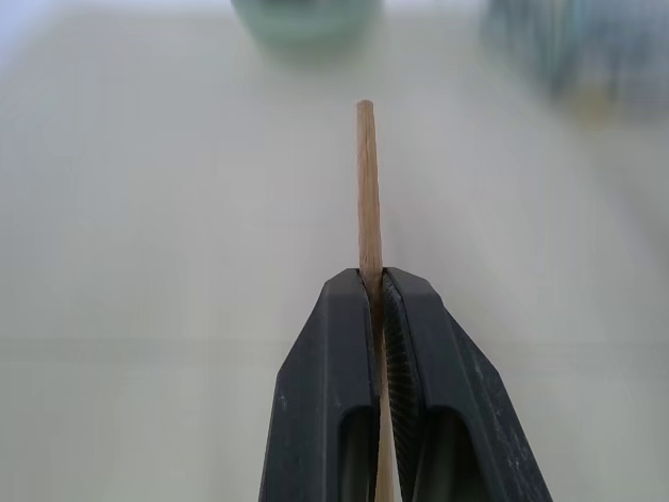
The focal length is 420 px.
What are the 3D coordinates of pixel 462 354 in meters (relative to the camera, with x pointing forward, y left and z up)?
(0.066, -0.020, -0.016)

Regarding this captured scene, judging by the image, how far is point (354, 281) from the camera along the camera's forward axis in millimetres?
85

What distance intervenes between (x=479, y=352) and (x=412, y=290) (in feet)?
0.06

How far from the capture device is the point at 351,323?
7.0 centimetres

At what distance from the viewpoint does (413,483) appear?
0.07m

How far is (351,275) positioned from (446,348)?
0.03m

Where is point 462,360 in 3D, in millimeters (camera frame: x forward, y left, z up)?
(65, -20, -17)

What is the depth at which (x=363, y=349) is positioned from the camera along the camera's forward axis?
0.07 m

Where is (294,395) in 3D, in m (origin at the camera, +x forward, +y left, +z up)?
(0.061, 0.006, -0.021)

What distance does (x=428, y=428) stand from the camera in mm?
60

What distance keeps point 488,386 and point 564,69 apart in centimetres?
31.6

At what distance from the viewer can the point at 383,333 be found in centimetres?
8.8

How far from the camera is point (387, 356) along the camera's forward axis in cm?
8.2

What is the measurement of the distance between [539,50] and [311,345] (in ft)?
1.08

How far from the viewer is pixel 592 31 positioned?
11.29 inches

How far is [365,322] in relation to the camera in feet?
0.23
